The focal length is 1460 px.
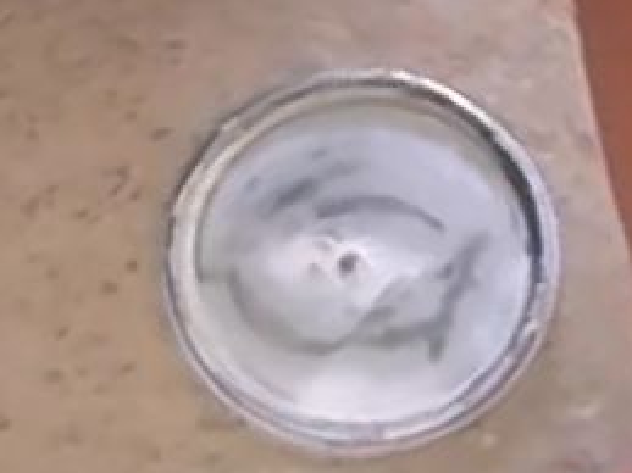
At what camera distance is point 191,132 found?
56.7cm

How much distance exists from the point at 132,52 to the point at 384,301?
143 millimetres

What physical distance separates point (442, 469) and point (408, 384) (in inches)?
1.29

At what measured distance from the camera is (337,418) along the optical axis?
539 millimetres

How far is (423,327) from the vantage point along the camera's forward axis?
0.55 meters

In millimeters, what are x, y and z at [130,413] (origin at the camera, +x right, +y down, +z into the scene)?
(-69, 65, 542)

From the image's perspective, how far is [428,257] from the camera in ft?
1.81

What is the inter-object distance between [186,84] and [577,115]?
153 millimetres

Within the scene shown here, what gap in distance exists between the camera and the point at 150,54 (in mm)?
581

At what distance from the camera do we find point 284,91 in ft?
1.88

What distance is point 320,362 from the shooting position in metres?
0.55

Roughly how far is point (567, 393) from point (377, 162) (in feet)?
0.37

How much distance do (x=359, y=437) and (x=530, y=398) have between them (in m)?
0.07

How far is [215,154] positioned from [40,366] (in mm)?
105

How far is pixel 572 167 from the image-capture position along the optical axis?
56.8cm

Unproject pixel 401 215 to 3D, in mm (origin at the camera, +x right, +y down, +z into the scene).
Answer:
(32, -8, 558)

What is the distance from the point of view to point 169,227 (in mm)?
559

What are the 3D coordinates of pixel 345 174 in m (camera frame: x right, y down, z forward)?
(0.011, -0.024, 0.566)
